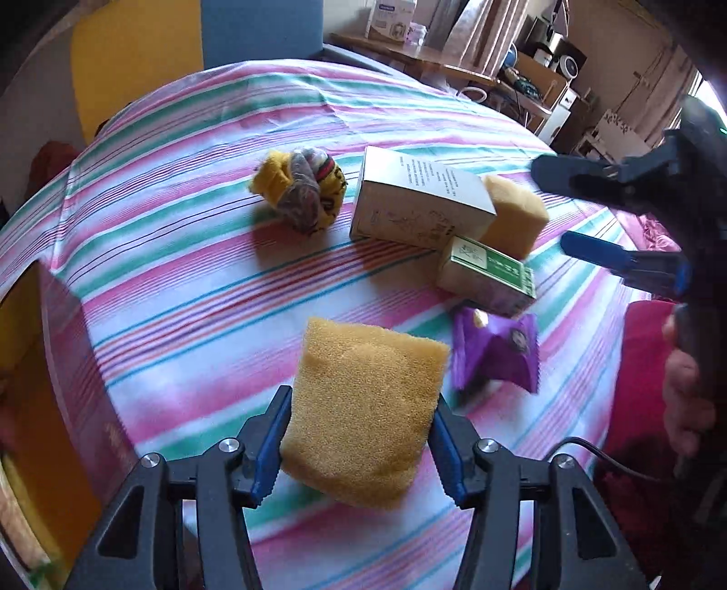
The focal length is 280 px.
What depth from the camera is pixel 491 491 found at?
0.05 m

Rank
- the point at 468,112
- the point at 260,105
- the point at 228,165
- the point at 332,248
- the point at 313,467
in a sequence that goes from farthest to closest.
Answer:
the point at 468,112, the point at 260,105, the point at 228,165, the point at 332,248, the point at 313,467

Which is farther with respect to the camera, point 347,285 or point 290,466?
point 347,285

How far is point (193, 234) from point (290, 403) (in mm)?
154

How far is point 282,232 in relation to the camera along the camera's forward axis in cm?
19.0

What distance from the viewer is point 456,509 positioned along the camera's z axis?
123 mm

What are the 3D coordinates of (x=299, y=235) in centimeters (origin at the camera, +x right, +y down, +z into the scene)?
(-4.1, -5.8, 19.1)

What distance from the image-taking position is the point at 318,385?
9.6 cm

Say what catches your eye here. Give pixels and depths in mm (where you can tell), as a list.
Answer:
- red cushion [645,345]
- yellow sponge [364,409]: 95 mm
- striped tablecloth [182,272]: 160 mm

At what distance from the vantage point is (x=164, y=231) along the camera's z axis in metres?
0.17

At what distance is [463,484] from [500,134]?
562 millimetres

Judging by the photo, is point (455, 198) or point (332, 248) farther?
point (332, 248)

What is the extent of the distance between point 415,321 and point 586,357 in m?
0.18

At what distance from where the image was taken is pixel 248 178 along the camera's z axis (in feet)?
0.69

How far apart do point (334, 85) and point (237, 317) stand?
1.190ft

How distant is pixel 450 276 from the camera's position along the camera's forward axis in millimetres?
180

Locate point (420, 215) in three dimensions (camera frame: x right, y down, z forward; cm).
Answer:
(4.3, -7.0, 18.0)

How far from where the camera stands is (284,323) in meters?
0.16
